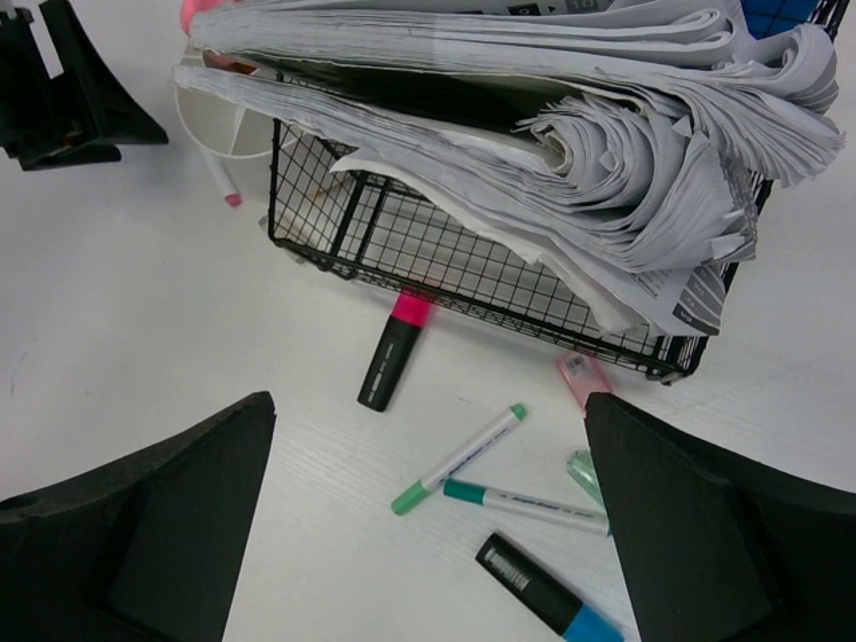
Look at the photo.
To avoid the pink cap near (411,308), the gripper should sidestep right.
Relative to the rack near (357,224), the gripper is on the right.
